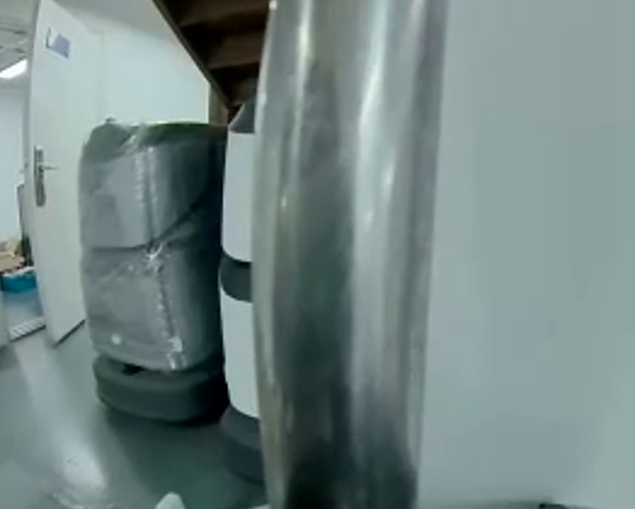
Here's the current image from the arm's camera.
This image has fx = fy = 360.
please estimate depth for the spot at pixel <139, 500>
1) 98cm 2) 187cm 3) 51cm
1

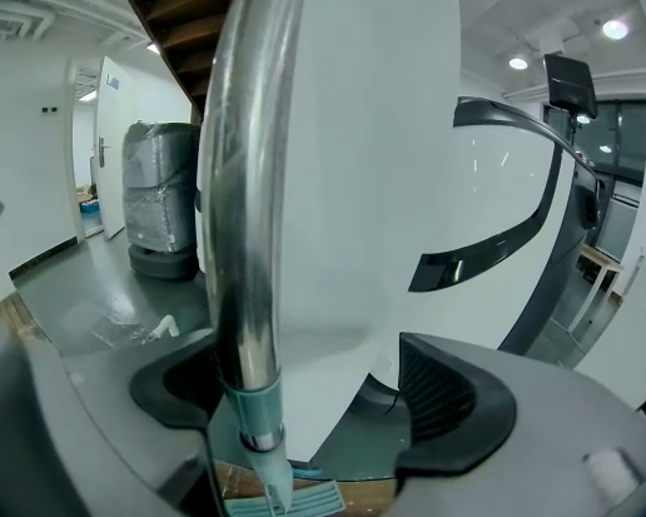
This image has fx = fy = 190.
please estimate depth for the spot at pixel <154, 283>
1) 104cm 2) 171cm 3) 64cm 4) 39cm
1

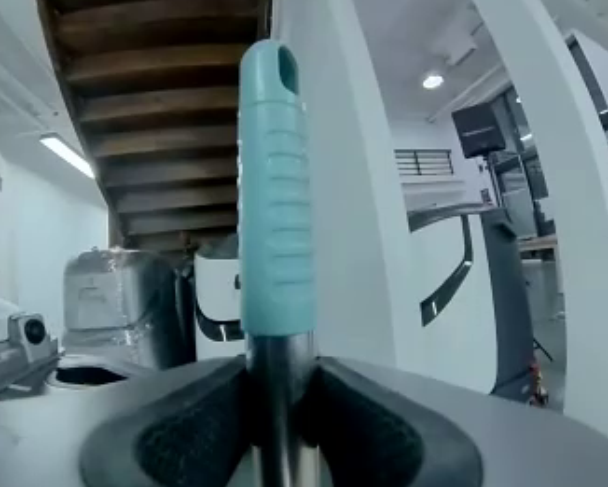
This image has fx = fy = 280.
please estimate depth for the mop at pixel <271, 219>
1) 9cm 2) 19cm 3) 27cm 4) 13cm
1

